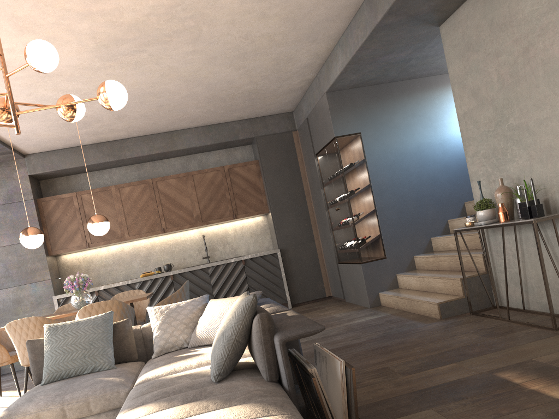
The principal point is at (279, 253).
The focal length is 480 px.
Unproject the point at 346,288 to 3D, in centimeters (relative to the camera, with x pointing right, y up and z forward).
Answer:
(96, -50, 689)

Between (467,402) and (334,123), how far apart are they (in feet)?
14.0

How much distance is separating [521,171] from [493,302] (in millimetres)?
1380

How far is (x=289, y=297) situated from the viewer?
7.52 meters

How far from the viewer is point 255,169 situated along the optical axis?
7721mm

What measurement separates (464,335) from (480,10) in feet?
8.87

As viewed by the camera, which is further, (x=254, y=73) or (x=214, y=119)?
(x=214, y=119)

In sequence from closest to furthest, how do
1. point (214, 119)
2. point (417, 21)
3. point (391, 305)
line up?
point (417, 21) < point (391, 305) < point (214, 119)

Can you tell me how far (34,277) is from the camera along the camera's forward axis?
701 cm

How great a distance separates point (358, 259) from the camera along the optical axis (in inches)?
241

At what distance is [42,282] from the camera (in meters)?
7.03

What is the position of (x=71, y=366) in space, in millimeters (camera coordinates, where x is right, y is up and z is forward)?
(-1489, -812, 3456)

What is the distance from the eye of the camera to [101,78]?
4946mm

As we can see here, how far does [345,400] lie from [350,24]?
390 cm

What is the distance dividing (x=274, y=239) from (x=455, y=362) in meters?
4.85

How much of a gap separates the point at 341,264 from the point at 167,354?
12.2 feet

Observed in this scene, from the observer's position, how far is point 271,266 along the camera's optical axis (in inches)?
296

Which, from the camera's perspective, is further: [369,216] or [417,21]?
[369,216]

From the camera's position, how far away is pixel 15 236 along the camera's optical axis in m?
6.98

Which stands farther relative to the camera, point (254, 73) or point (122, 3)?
point (254, 73)

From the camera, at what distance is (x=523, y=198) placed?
385 cm

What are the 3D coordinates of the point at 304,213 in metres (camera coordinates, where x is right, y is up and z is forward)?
(0.40, 0.65, 7.68)

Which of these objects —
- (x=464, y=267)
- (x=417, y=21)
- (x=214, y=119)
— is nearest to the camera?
(x=417, y=21)
